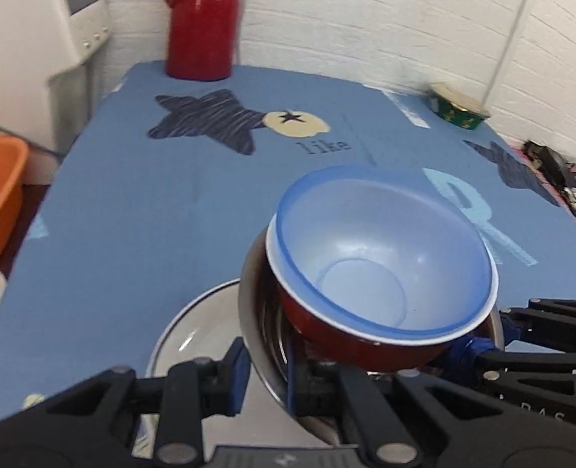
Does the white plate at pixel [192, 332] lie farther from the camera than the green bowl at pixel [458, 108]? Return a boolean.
False
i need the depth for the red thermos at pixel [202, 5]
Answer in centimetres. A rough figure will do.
58cm.
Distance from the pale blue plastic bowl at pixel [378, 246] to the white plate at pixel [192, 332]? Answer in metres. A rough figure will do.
0.14m.
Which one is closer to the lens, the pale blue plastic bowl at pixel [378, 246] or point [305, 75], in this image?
The pale blue plastic bowl at pixel [378, 246].
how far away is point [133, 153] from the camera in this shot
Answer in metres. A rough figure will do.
0.44m.
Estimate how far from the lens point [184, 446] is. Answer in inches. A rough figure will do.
2in.
